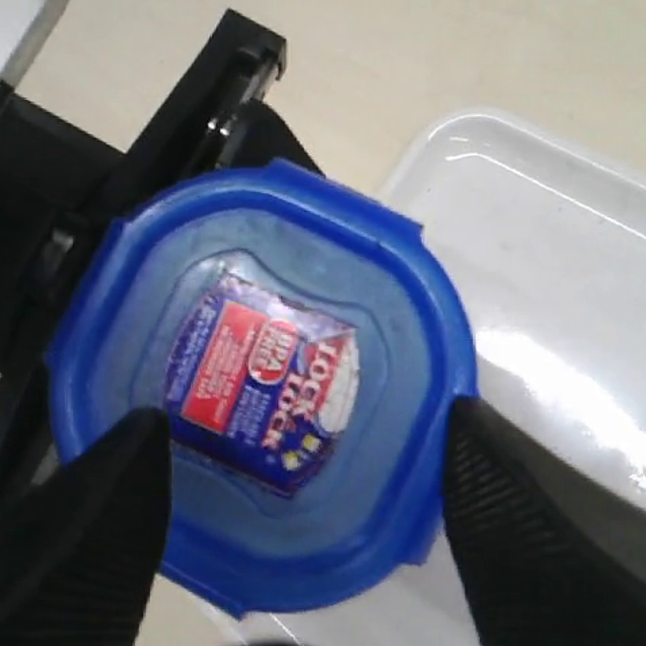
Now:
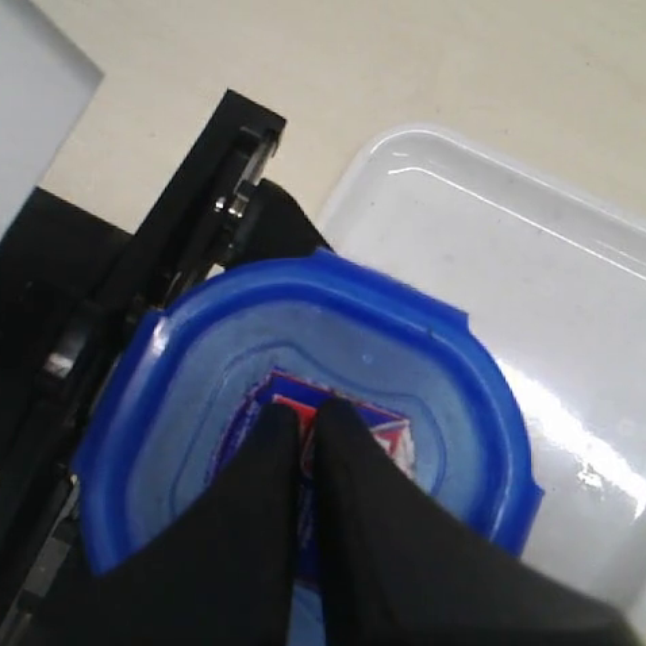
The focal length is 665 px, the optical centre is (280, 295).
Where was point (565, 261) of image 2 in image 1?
[629, 252]
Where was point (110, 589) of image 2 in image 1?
on the gripper
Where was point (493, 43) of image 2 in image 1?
[564, 25]
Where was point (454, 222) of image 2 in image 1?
[512, 209]
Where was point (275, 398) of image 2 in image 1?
moved
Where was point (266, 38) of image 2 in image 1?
[331, 25]
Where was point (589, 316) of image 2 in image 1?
out of view
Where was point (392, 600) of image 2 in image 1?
on the gripper
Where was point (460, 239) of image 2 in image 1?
[517, 228]
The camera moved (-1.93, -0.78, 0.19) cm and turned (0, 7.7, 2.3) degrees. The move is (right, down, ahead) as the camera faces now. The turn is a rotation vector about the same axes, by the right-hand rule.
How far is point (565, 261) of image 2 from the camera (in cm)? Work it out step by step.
Match in image 1: (629, 252)
Lens distortion: small
Without the rotation = (629, 252) rotated by (0, -7.7, -2.3) degrees = (520, 243)
Parallax in x = 520 − 565 = -45 px
Pixels from centre = 520 − 280 = 240 px
Depth = (focal length × move right − pixels from centre × move ahead) / parallax = (665 × (-1.93) − 240 × 0.19) / (-45) = (-1283.45 − 45.6) / (-45) = -1329.05 / (-45) = 29.5 cm
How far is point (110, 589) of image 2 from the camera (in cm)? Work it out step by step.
Match in image 1: it moves with the camera, so can't triangulate
Depth ≈ 6.0 cm
